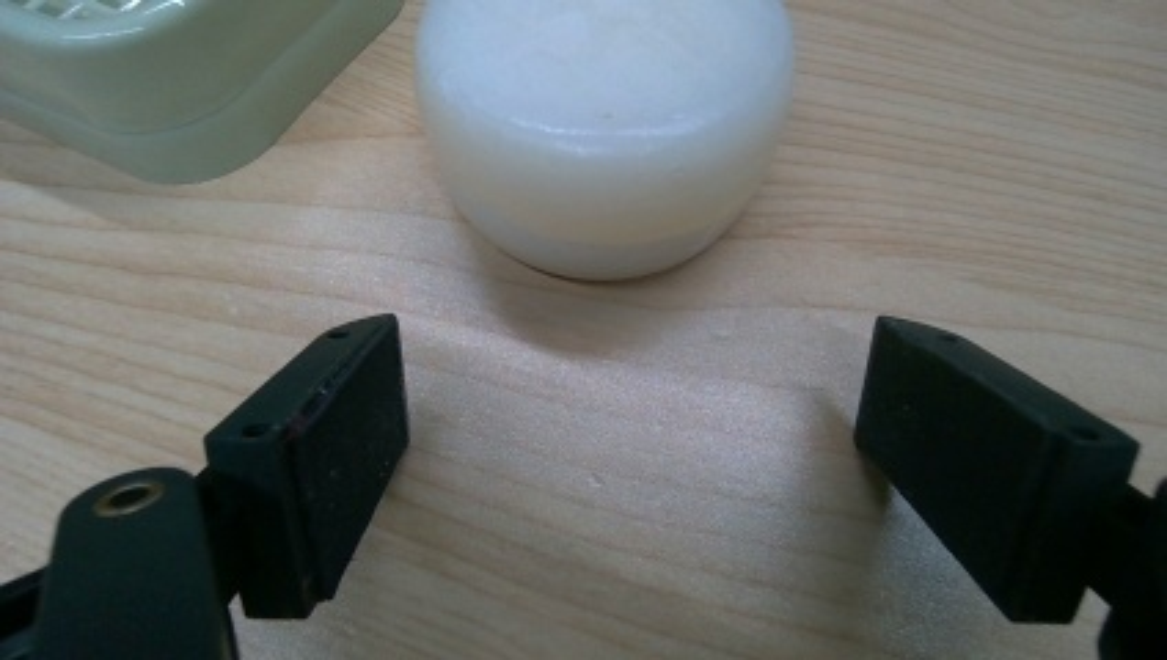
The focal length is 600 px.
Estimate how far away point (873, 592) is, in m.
0.092
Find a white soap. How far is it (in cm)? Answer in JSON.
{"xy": [606, 125], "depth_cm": 8.7}
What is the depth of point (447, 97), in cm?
9.2
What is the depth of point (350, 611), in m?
0.090
